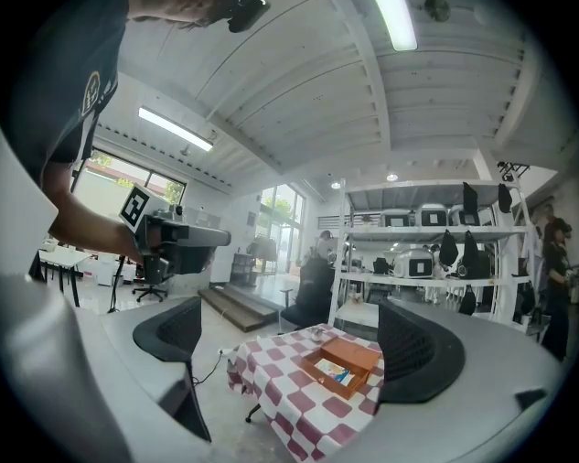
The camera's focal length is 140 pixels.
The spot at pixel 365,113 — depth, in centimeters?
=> 126.6 cm
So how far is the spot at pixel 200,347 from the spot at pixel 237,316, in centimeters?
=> 79.0 cm
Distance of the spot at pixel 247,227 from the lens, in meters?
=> 4.213 m
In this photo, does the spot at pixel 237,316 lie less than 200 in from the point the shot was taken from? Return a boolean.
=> true
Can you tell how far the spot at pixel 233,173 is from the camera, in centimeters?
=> 302.8 cm
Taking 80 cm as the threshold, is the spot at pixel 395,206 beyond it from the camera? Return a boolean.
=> true
